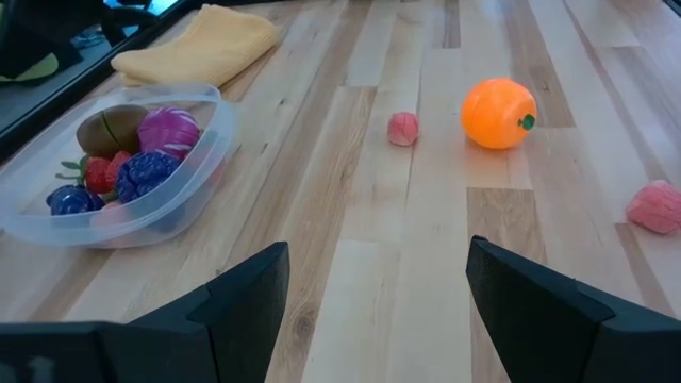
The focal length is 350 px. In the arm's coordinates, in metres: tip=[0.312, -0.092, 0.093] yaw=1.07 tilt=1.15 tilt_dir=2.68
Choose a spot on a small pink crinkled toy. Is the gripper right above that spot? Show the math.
Small pink crinkled toy: pixel (653, 209)
Where the gripper would land: (381, 374)
Error right in the image ≈ 0.173 m
Error up in the image ≈ 0.078 m
Image right, in the arm's axes = (cos(yaw), sin(yaw)) = (cos(1.07), sin(1.07)) = (0.480, 0.877)
Image up, in the arm's axes = (-sin(yaw), cos(yaw)) = (-0.877, 0.480)
Move = error right * image right + error up * image up = 0.173 * (0.480, 0.877) + 0.078 * (-0.877, 0.480) = (0.015, 0.189) m
Goal = tip + move = (0.312, -0.092) + (0.015, 0.189) = (0.327, 0.097) m
Length of the move = sqrt(0.015^2 + 0.189^2) = 0.190 m
Lined up (within 0.02 m)? 0.190 >= 0.02, so no
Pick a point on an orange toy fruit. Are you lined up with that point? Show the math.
Orange toy fruit: pixel (500, 105)
Where the gripper would land: (381, 374)
Error right in the image ≈ 0.102 m
Error up in the image ≈ 0.168 m
Image right, in the arm's axes = (cos(yaw), sin(yaw)) = (cos(1.07), sin(1.07)) = (0.480, 0.877)
Image up, in the arm's axes = (-sin(yaw), cos(yaw)) = (-0.877, 0.480)
Move = error right * image right + error up * image up = 0.102 * (0.480, 0.877) + 0.168 * (-0.877, 0.480) = (-0.098, 0.170) m
Goal = tip + move = (0.312, -0.092) + (-0.098, 0.170) = (0.214, 0.078) m
Length of the move = sqrt((-0.098)^2 + 0.170^2) = 0.196 m
Lined up (within 0.02 m)? 0.196 >= 0.02, so no
